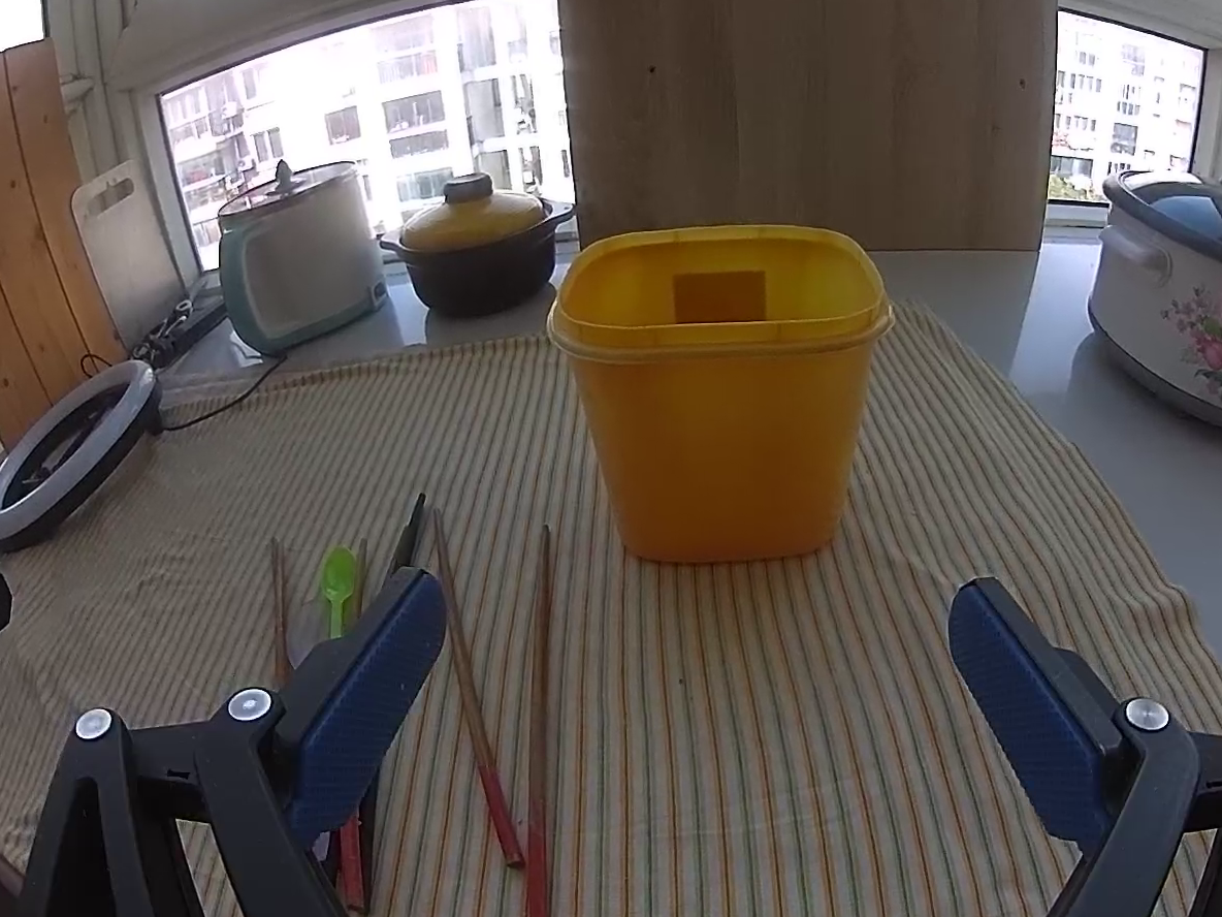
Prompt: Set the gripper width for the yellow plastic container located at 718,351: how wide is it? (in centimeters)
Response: 11.9

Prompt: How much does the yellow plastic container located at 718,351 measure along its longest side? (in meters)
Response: 0.172

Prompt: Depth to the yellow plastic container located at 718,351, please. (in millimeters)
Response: 236

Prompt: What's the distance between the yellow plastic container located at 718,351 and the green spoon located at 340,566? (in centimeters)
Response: 24.9

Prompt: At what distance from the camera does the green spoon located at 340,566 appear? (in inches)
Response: 12.2

